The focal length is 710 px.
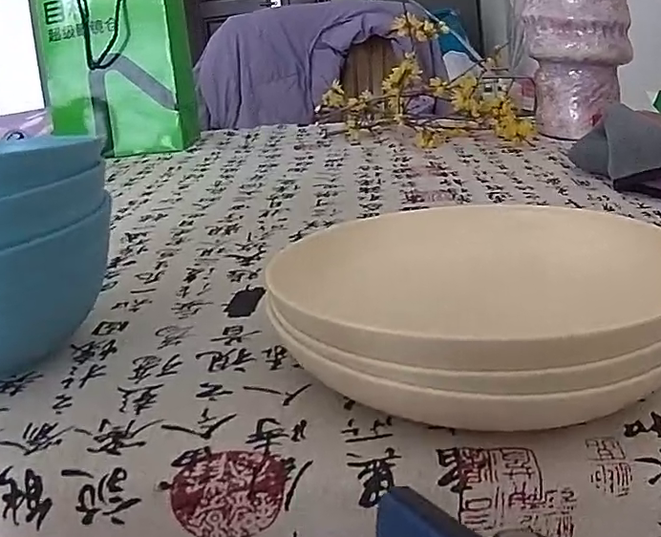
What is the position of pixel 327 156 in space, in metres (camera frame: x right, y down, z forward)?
(-0.002, -0.116, 0.737)

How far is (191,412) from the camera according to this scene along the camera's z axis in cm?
27.2

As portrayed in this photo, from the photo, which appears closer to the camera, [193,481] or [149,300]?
[193,481]

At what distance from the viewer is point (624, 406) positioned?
0.232 m

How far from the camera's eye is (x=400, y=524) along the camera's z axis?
122 mm

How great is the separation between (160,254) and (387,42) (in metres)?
1.059

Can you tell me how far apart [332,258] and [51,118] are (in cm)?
65.5

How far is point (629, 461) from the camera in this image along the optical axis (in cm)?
22.7

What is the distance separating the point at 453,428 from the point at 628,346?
7.1 cm

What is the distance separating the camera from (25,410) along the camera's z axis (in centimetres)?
27.4

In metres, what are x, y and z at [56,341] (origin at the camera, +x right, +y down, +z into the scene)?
(-0.120, 0.032, 0.296)

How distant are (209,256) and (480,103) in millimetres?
409

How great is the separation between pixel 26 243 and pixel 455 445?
0.179 meters

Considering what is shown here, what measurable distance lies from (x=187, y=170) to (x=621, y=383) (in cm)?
56.8

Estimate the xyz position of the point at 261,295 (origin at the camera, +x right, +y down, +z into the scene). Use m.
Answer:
(-0.037, 0.015, 0.382)

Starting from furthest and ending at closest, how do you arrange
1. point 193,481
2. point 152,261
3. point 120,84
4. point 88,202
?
point 120,84, point 152,261, point 88,202, point 193,481

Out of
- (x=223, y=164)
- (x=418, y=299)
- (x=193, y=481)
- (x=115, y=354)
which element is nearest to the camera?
(x=193, y=481)

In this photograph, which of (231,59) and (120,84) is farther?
(231,59)

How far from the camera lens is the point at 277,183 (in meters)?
0.630

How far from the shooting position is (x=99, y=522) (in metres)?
0.229

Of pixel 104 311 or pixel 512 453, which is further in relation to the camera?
pixel 104 311

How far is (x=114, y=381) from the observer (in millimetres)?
297

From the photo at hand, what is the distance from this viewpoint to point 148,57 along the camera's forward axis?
31.61 inches
